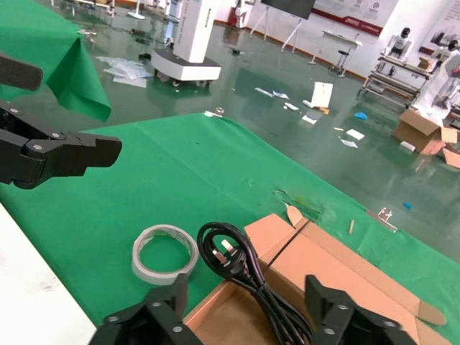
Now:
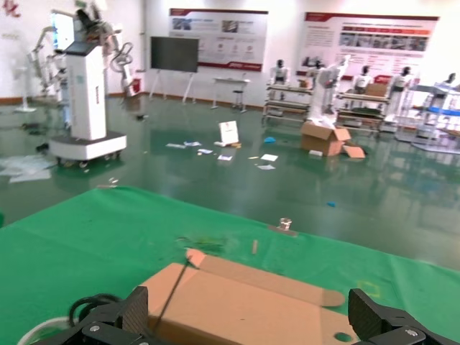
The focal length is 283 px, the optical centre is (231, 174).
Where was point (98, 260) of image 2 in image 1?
[204, 184]
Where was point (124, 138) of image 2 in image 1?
[219, 69]
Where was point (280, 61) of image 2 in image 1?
[407, 30]
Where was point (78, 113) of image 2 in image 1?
[185, 32]
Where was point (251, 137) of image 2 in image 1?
[339, 106]
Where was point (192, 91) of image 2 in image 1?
[295, 39]
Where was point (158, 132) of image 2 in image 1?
[247, 72]
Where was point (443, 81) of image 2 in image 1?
out of view
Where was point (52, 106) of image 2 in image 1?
[159, 18]
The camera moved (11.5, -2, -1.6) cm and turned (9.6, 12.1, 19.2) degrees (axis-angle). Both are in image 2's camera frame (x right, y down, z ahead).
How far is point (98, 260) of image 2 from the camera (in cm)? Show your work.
Same point in image 1: (204, 184)
Lens distortion: small
Corrected for the turn = (204, 184) rotated by (-9.6, -12.1, -19.2) degrees = (155, 252)
Parallax in x = 155 - 98 = 57 px
Pixels from centre = 155 - 231 = -76 px
Depth = (focal length * move right - pixels from centre * move ahead) / parallax = (283 * 11.5 - (-76) * (-1.6)) / 57 = (3254.5 - 121.6) / 57 = 3132.9 / 57 = 55.0 cm
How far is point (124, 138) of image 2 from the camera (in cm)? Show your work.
Same point in image 1: (219, 69)
Lens distortion: small
Corrected for the turn = (219, 69) rotated by (-9.6, -12.1, -19.2) degrees = (134, 136)
Parallax in x = 134 - 124 = 10 px
Pixels from centre = 134 - 231 = -97 px
Depth = (focal length * move right - pixels from centre * move ahead) / parallax = (283 * 11.5 - (-97) * (-1.6)) / 10 = (3254.5 - 155.2) / 10 = 3099.3 / 10 = 309.9 cm
